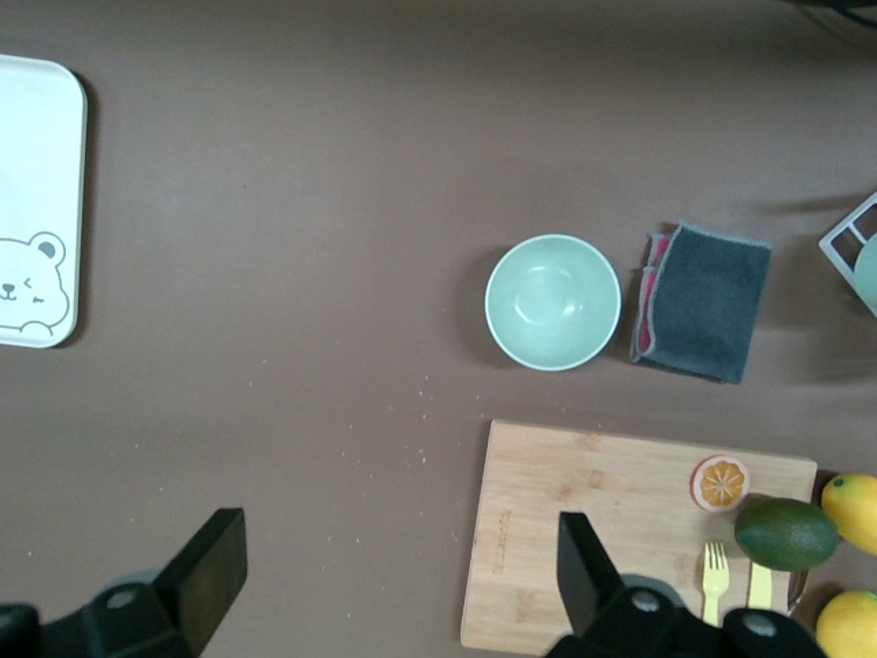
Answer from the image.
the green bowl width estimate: 12cm
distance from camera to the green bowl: 51cm
